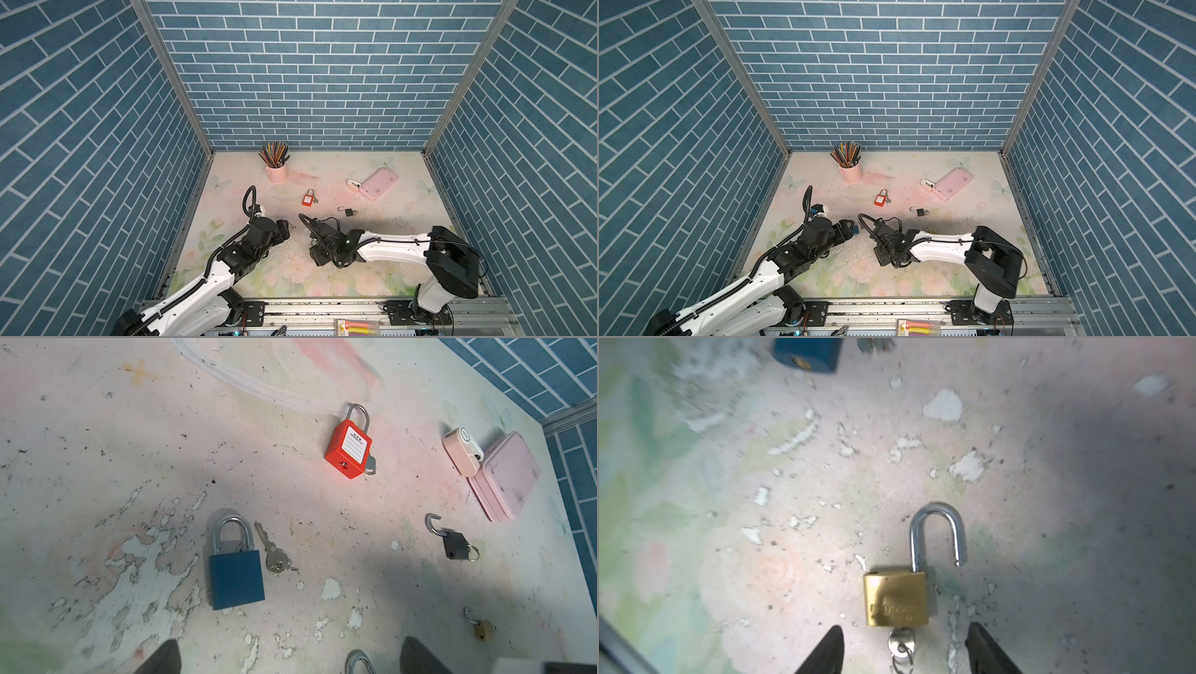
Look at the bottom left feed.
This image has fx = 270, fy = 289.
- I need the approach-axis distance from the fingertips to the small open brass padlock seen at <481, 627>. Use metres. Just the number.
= 0.158
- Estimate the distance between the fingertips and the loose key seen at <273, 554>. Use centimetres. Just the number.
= 13.3
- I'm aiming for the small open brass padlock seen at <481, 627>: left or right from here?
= right
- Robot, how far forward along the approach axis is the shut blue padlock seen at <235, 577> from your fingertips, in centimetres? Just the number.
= 8.8
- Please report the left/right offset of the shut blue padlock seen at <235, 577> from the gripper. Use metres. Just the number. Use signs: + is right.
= -0.035
